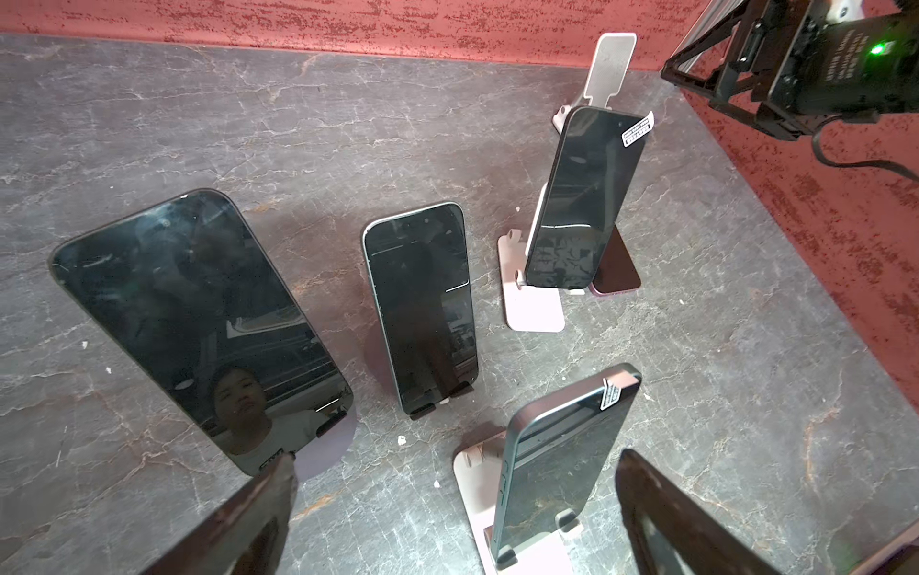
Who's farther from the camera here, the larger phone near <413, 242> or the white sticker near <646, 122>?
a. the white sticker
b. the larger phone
a
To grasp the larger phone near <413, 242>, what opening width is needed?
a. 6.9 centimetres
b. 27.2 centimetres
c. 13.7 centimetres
a
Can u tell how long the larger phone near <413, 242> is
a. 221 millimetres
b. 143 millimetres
b
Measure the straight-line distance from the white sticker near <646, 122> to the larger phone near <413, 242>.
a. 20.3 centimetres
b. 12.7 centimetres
a
